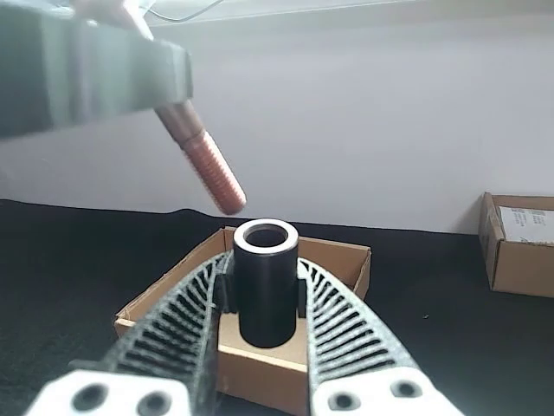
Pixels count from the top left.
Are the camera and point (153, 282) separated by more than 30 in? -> No
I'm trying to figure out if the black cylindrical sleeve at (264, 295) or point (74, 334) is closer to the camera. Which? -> The black cylindrical sleeve at (264, 295)
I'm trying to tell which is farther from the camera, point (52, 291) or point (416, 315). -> Point (52, 291)
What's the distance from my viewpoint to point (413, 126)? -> About 16.6 in
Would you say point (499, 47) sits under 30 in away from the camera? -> Yes
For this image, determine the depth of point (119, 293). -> About 15.9 in
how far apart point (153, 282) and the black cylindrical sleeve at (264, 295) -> About 13.0 in
